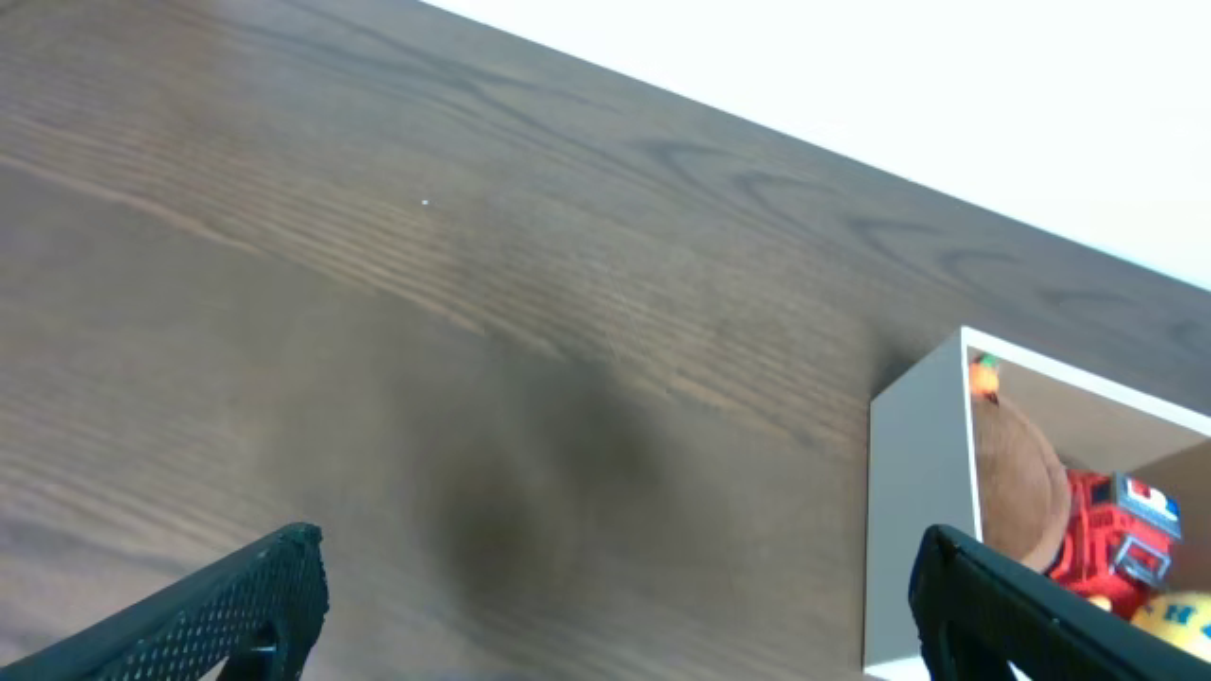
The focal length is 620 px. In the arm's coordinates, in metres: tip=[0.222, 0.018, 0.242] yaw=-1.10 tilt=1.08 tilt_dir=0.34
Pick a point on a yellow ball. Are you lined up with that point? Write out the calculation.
Yellow ball: at (1175, 615)
Where the gripper would land if lowered vertically: below the image
Gap right in the image ≈ 0.340 m
Gap up in the image ≈ 0.040 m
Image right, in the arm's axes = (cos(yaw), sin(yaw)) = (cos(-1.10), sin(-1.10)) = (0.454, -0.891)
Image up, in the arm's axes = (-sin(yaw), cos(yaw)) = (0.891, 0.454)
Move = gap right × image right + gap up × image up = 0.340 × (0.454, -0.891) + 0.040 × (0.891, 0.454) = (0.190, -0.285) m
Target = tip + move = (0.222, 0.018) + (0.190, -0.285) = (0.412, -0.267) m
Length of the move = √(0.190² + (-0.285)²) = 0.343 m
Lined up (within 0.02 m)? 0.343 ≥ 0.02, so no
